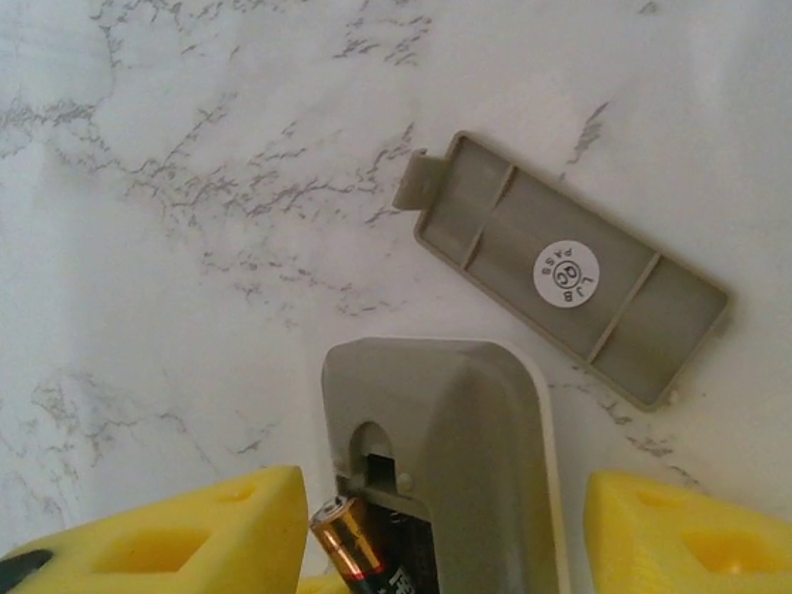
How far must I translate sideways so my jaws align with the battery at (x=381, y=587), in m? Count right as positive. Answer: -0.01
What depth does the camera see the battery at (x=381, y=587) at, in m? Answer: 0.10
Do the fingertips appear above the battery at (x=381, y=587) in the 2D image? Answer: yes
